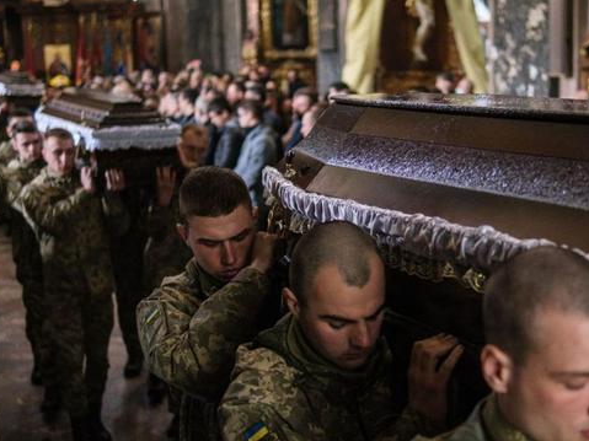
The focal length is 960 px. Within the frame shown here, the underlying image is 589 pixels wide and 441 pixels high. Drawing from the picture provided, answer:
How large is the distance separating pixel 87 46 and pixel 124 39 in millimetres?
1200

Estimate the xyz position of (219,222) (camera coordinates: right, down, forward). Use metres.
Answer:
(-0.18, 0.01, 2.36)

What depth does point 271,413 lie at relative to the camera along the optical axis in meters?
1.78

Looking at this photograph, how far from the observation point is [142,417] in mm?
5230

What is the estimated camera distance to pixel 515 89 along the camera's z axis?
8.10 m

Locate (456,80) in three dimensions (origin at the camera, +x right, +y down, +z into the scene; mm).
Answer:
(1745, -1512, 10280)

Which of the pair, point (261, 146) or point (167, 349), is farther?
point (261, 146)

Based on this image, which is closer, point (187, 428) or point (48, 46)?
point (187, 428)

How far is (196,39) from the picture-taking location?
20710 millimetres

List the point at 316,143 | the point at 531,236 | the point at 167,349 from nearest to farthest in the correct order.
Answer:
1. the point at 531,236
2. the point at 167,349
3. the point at 316,143

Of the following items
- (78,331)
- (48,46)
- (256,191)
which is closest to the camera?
(78,331)

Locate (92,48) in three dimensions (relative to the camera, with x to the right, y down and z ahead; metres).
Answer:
(-5.04, -4.33, 24.88)

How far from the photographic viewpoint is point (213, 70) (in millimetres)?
19761

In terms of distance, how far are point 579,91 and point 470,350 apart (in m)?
5.89

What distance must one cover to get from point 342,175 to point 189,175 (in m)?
0.40

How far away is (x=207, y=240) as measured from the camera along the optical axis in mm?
2386

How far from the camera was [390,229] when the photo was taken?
1996 millimetres

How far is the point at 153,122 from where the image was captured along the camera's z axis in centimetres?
556

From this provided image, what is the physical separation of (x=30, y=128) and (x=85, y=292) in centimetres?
149

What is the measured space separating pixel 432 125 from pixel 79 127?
3.85 m

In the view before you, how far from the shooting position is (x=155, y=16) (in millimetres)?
23688

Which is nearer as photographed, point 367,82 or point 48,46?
point 367,82

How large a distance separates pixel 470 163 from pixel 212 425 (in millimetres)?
952
